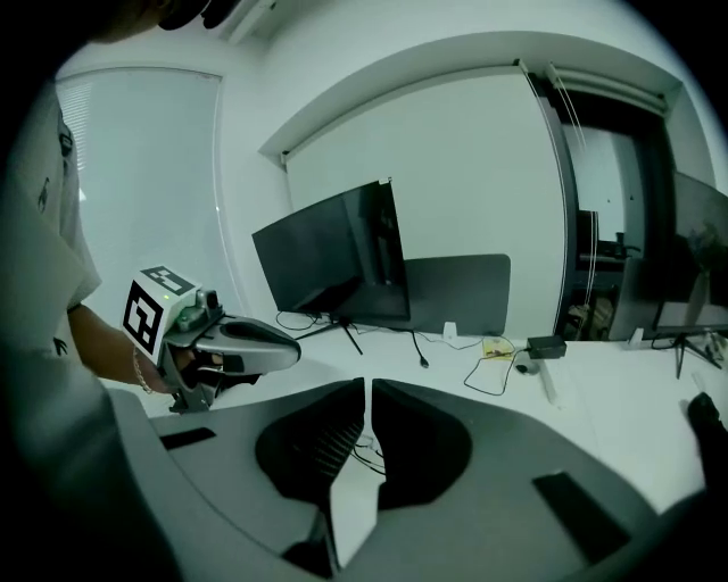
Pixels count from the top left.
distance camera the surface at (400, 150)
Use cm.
Maybe 59.7 cm.
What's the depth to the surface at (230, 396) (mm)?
Approximately 406 mm.
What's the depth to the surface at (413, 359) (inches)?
The camera is 18.6 in from the surface at (413, 359).
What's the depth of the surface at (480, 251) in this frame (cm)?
Looks like 59.0 cm.
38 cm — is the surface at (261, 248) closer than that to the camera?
nope
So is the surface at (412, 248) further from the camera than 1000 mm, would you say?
nope
